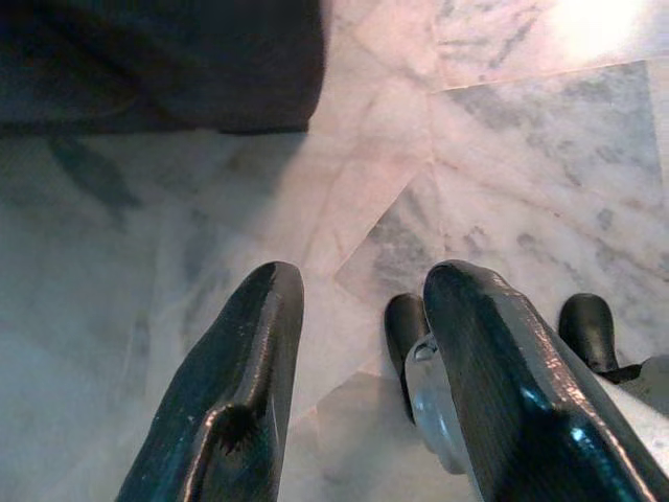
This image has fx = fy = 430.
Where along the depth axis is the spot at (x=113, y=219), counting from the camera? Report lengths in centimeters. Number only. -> 70.1
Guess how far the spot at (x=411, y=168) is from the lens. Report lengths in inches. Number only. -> 25.7
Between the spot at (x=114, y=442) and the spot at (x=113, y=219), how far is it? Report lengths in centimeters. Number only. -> 35.9
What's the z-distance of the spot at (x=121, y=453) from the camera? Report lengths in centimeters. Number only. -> 66.3
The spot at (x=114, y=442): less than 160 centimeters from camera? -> yes
